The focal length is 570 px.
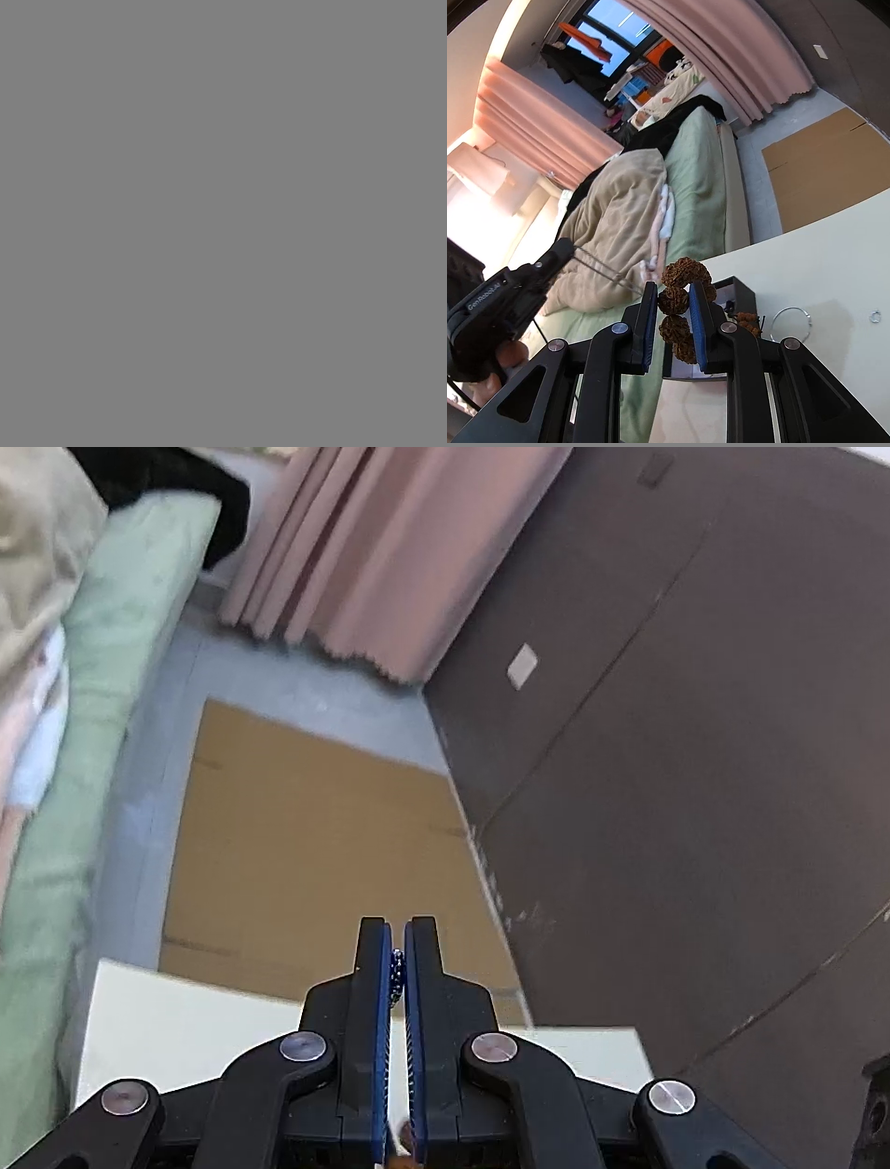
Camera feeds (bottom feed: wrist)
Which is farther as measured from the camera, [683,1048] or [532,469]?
[532,469]

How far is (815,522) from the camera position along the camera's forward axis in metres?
0.737

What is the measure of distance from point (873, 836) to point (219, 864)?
101.0 centimetres

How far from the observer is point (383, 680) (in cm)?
180.2

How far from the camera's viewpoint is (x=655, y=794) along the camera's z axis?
957 mm

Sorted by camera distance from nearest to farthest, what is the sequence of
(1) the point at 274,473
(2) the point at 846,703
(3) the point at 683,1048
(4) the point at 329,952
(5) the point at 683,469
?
(2) the point at 846,703 < (3) the point at 683,1048 < (4) the point at 329,952 < (5) the point at 683,469 < (1) the point at 274,473

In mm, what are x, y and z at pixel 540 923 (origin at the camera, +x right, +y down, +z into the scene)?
(193, 231, 1118)

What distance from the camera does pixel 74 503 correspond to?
44.0 cm

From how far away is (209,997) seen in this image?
300mm

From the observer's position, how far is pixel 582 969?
0.986m

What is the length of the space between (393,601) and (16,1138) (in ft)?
5.178

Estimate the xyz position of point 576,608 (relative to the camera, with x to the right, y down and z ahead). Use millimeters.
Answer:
(316, -466, 1273)

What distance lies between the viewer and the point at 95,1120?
0.058m

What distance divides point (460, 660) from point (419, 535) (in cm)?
41.0

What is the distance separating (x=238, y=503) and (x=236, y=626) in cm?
55.9

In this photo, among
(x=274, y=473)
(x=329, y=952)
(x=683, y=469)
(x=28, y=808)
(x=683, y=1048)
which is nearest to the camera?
(x=28, y=808)

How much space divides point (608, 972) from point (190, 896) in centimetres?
70.8

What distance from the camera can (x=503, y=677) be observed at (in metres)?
1.466

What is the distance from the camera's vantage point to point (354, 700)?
1.604 m

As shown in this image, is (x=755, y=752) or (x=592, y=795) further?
(x=592, y=795)

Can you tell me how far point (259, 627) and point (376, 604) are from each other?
339 mm

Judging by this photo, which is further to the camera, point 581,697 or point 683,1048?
point 581,697

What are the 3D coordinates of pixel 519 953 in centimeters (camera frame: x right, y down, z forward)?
(15.3, 29.8, 114.4)
